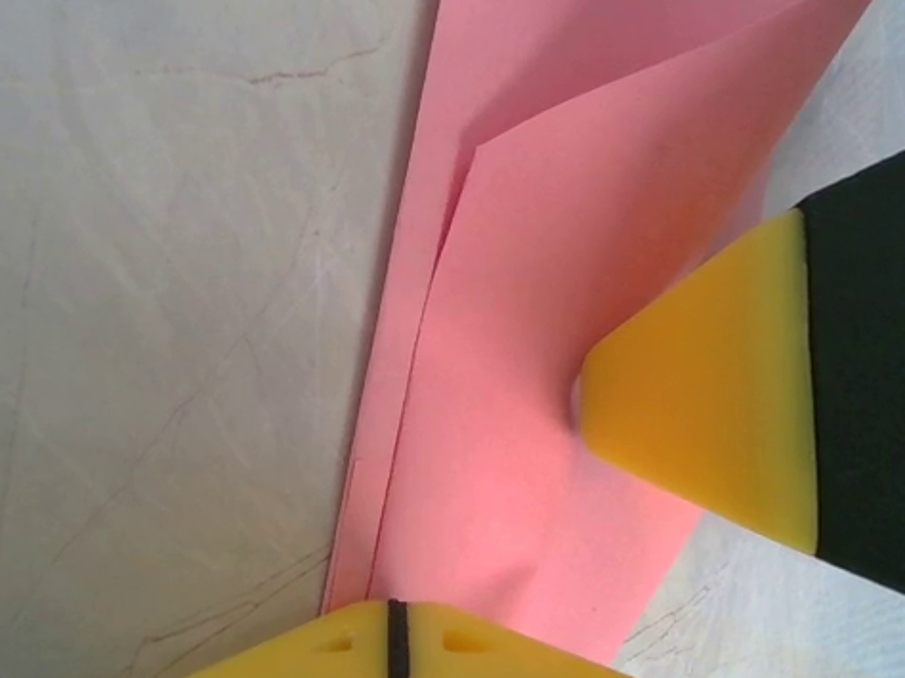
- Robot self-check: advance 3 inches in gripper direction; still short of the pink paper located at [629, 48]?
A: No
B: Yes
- A
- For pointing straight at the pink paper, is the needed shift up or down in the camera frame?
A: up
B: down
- A
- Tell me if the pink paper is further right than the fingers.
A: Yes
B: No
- A
